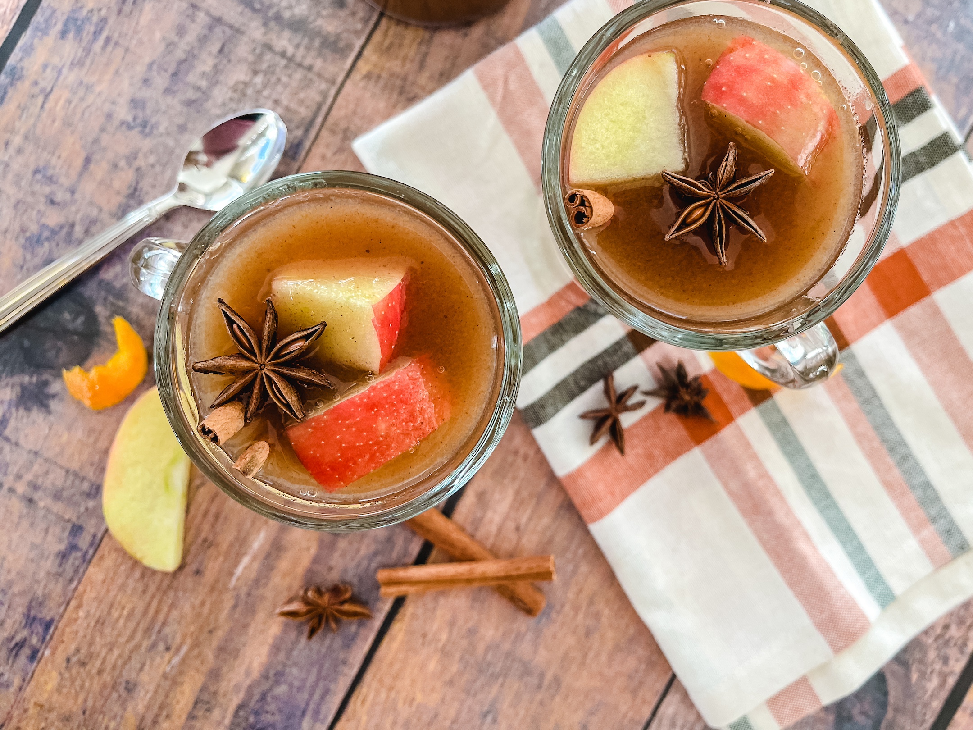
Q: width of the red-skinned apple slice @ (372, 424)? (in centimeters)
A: Best guess: 2.0 cm.
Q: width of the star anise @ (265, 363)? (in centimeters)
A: Best guess: 3.6 cm.
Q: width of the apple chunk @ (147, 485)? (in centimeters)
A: Best guess: 2.8 cm.
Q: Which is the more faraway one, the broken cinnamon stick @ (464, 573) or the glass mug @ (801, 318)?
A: It would be the broken cinnamon stick.
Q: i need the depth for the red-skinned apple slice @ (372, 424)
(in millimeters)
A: Close to 252 mm.
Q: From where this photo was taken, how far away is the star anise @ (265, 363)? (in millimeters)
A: Looks like 249 mm.
